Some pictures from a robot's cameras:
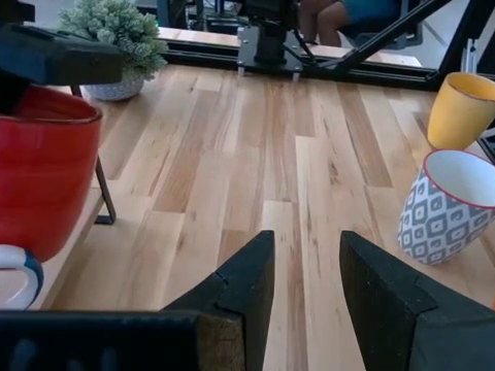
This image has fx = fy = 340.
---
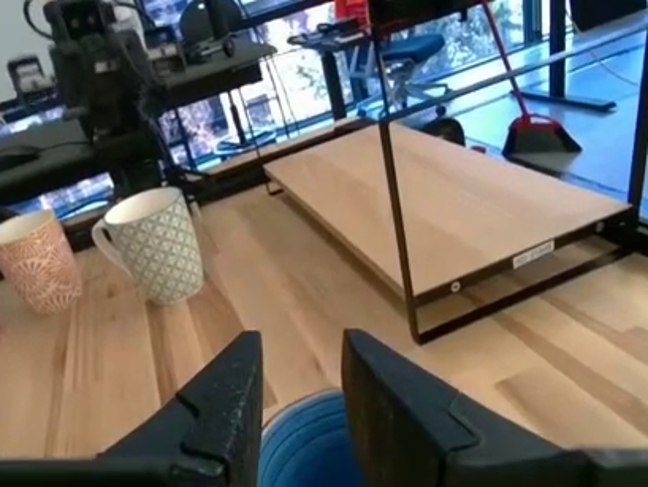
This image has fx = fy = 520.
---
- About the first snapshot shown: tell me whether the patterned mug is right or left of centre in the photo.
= right
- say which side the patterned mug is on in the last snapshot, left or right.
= left
